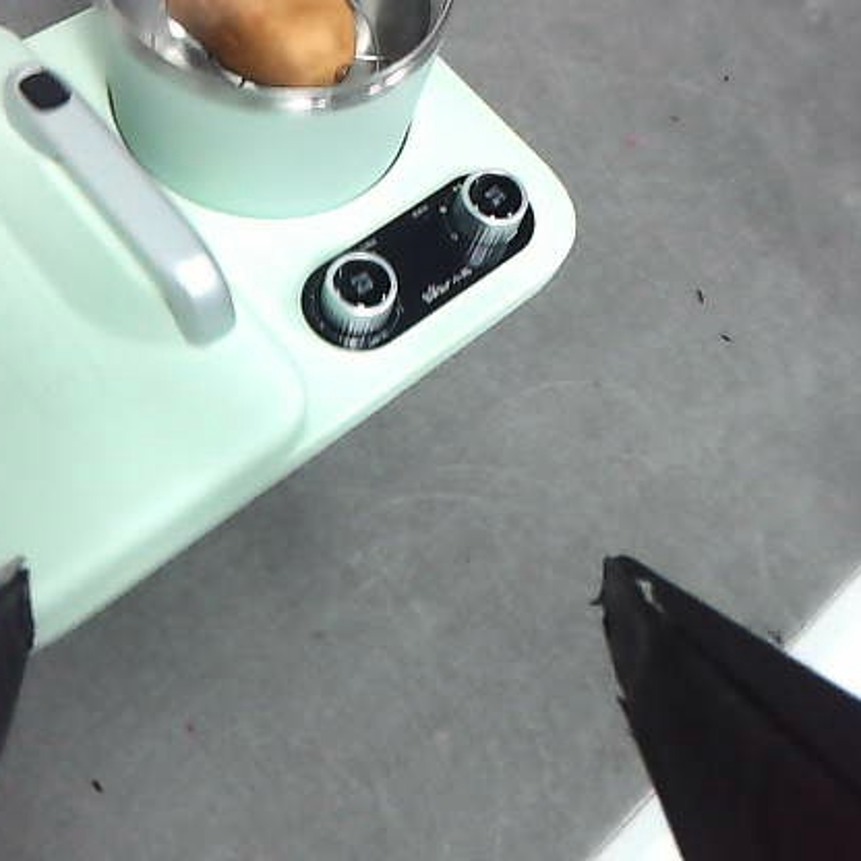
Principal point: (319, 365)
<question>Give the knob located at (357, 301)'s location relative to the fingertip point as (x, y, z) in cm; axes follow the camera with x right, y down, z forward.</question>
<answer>(1.6, -5.9, 29.8)</answer>
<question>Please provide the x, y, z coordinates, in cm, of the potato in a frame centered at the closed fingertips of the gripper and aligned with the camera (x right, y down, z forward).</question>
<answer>(-2.0, -17.4, 27.4)</answer>
